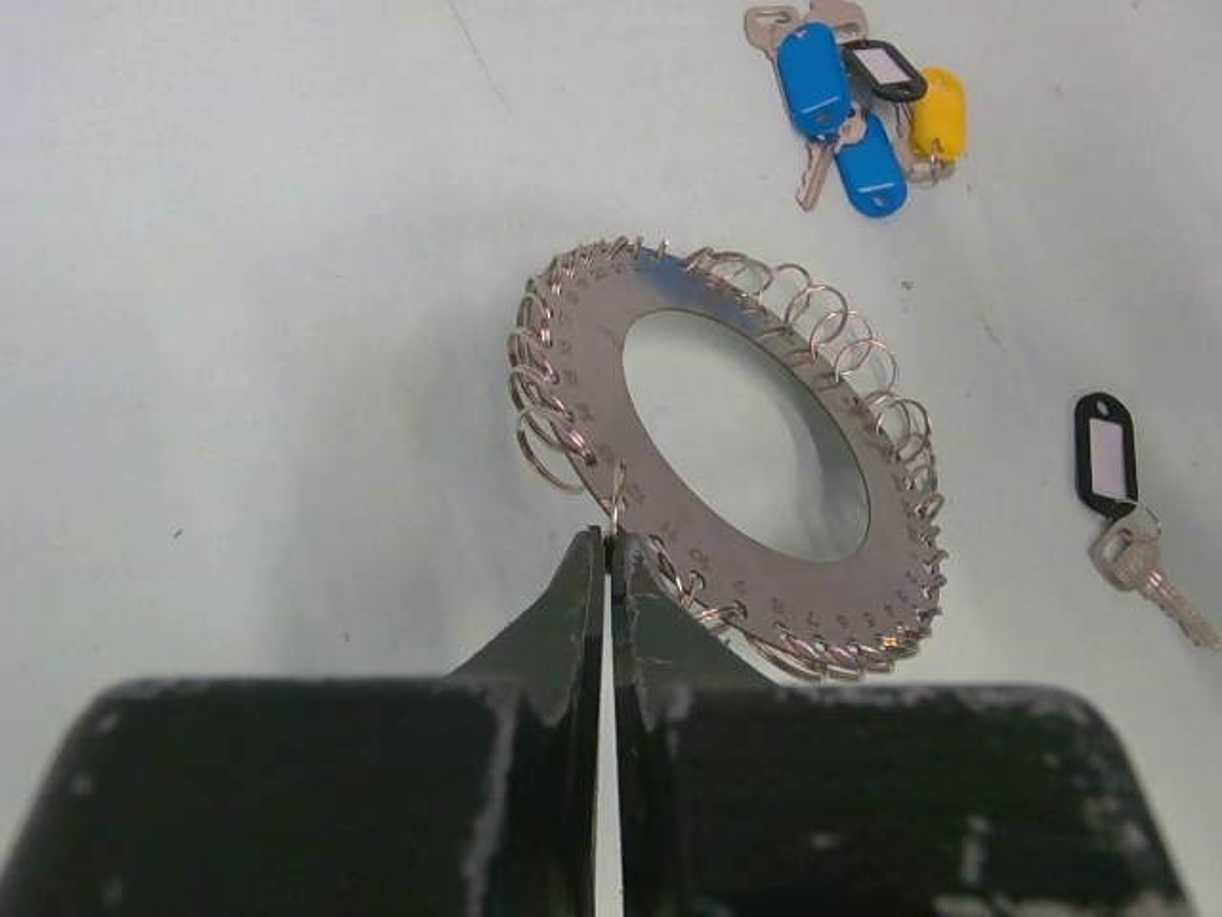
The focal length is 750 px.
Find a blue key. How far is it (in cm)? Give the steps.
Pixel: (816, 90)
Edge pixels: (782, 90), (847, 74)
Size in the image = sqrt((847 - 782)**2 + (90 - 74)**2) = 67 px
Real size ~ 2.4 cm
Distance = focal length * real size / size in the image = 750 * 2.4 / 67 = 26.9 cm
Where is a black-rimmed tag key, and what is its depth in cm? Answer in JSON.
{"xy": [875, 62], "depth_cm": 29.5}
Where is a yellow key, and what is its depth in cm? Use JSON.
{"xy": [940, 115], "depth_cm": 29.4}
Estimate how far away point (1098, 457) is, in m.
0.269
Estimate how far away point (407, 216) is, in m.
0.248
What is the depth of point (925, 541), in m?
0.216
